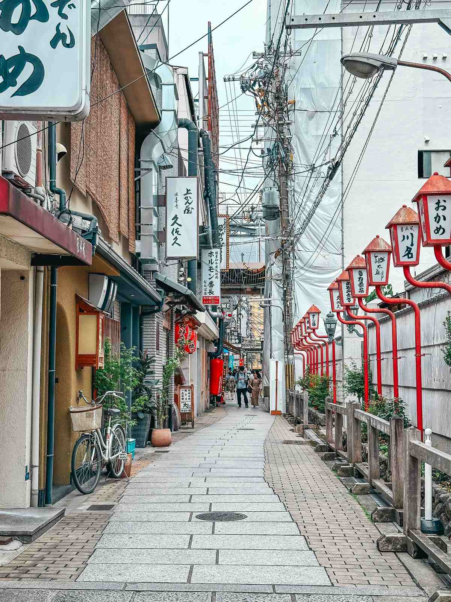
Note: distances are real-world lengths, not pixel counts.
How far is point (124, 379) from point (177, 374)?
42.7 feet

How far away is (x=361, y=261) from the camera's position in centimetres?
1477

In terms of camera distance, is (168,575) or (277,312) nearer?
(168,575)

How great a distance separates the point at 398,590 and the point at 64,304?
21.3 ft

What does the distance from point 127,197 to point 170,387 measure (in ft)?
28.9

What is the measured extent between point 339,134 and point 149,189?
19.2 meters

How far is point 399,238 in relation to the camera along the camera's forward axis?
403 inches

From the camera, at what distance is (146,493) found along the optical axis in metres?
10.3

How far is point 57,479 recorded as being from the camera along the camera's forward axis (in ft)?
34.8

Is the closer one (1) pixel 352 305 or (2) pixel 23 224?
(2) pixel 23 224

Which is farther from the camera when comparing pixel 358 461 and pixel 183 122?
pixel 183 122

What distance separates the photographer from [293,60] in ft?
112

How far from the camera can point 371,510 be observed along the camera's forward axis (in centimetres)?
891

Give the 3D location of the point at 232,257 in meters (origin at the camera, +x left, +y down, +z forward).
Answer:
(-0.48, -3.16, 50.84)

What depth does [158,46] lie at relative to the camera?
20062 mm

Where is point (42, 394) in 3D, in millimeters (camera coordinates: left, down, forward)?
(2435, 1246, 9203)

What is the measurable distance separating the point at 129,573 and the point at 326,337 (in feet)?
68.8

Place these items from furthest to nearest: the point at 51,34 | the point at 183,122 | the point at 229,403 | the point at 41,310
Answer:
1. the point at 229,403
2. the point at 183,122
3. the point at 41,310
4. the point at 51,34

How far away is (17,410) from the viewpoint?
28.5 ft

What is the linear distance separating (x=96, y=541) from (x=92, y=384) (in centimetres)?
514

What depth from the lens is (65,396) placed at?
10.6 meters

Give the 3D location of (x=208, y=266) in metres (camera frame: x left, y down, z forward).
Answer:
(0.76, -1.49, 30.00)

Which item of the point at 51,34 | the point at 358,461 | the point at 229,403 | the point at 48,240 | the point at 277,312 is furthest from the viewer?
the point at 229,403
